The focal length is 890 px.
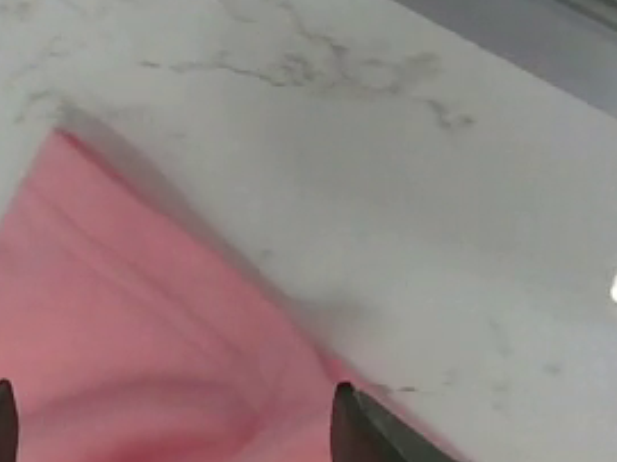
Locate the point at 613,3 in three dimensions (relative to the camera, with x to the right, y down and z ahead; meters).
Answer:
(0.069, -0.052, 0.220)

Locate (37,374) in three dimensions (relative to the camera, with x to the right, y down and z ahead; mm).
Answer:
(-81, 43, 257)

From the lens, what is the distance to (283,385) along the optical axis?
23.9 cm

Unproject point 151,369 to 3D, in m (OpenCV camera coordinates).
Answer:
(-0.045, 0.039, 0.248)

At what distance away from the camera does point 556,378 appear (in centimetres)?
22.4

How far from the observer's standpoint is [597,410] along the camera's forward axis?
22.2cm

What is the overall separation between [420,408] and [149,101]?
0.361 feet

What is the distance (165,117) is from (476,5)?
0.085 meters

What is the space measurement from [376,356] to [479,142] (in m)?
0.059

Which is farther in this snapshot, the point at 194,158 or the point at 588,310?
the point at 194,158

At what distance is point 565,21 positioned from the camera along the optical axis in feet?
0.729

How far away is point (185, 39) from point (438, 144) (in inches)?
2.89

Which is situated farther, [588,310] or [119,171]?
[119,171]

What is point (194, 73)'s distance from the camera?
24.3cm

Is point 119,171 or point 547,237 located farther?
point 119,171

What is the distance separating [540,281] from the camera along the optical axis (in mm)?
224

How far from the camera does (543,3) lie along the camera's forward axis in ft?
0.732

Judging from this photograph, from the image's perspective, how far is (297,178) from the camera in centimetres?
23.7

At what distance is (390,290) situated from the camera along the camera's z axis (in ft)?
0.762

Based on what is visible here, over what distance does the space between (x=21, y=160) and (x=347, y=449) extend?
159 mm

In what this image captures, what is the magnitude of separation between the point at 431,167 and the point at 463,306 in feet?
0.116
